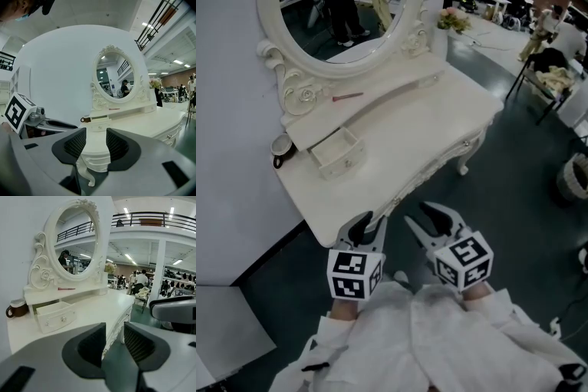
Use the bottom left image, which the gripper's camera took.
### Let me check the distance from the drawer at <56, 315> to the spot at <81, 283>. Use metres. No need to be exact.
around 0.42 metres

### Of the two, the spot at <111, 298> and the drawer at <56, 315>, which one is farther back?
the spot at <111, 298>

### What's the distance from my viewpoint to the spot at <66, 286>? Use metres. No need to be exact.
around 0.55 metres

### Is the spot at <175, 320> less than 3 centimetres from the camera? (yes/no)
no

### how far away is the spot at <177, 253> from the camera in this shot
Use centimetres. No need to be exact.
around 192 centimetres

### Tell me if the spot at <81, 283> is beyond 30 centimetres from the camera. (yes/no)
yes

